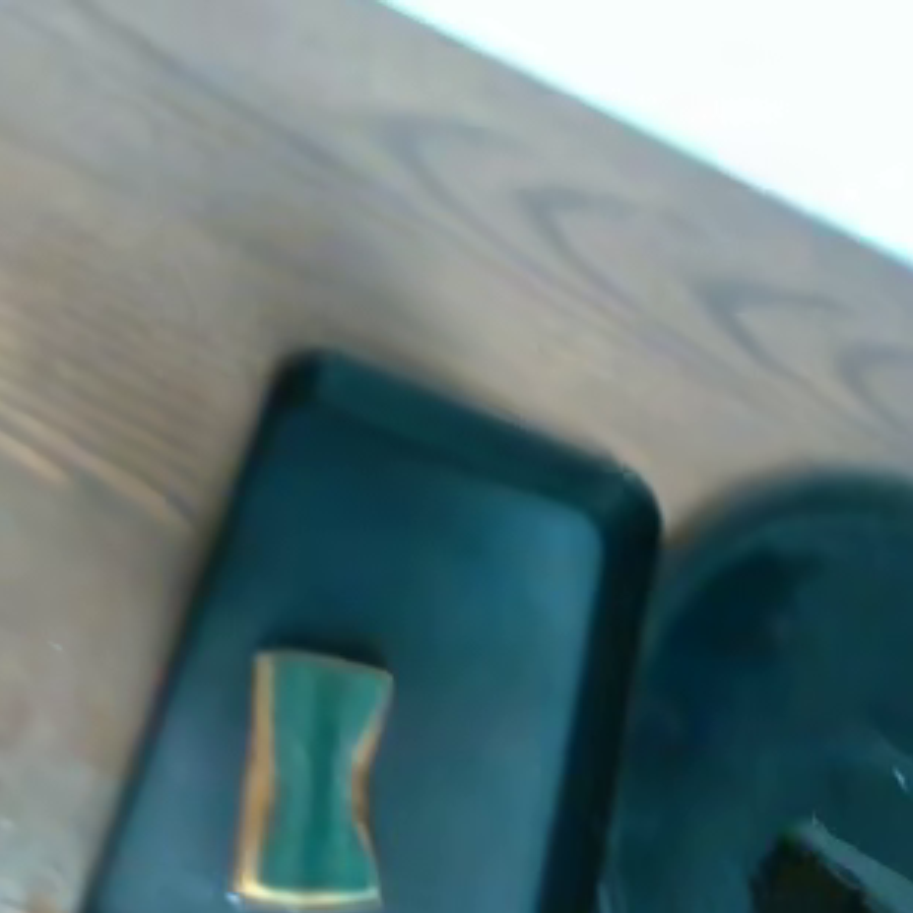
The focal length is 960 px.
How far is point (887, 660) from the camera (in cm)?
48.3
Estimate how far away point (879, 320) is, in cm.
55.9
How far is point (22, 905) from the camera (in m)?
0.353
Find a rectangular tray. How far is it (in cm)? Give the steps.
Location: (435, 545)
Opposite edges: (173, 671), (606, 801)
Apparent size = √((606 - 173)² + (801 - 671)²) = 452 px
Physical size ≈ 19.1 cm
Depth = focal length · physical size / apparent size = 960 · 19.1 / 452 = 40.6 cm
